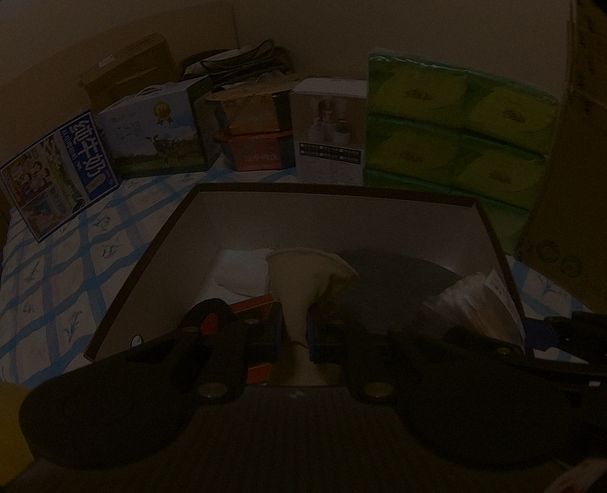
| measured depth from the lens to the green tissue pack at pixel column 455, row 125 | 0.30 metres |
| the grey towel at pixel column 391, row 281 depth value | 0.29 metres |
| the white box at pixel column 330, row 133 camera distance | 0.43 metres |
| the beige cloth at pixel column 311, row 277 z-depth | 0.15 metres |
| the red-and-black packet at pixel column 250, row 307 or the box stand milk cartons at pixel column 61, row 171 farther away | the box stand milk cartons |
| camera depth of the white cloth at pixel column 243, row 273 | 0.36 metres |
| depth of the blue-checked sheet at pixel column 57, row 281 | 0.40 metres |
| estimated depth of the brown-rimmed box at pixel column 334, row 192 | 0.31 metres |
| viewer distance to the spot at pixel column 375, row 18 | 0.77 metres |
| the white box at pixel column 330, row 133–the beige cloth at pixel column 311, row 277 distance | 0.34 metres |
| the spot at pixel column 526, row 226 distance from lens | 0.31 metres |
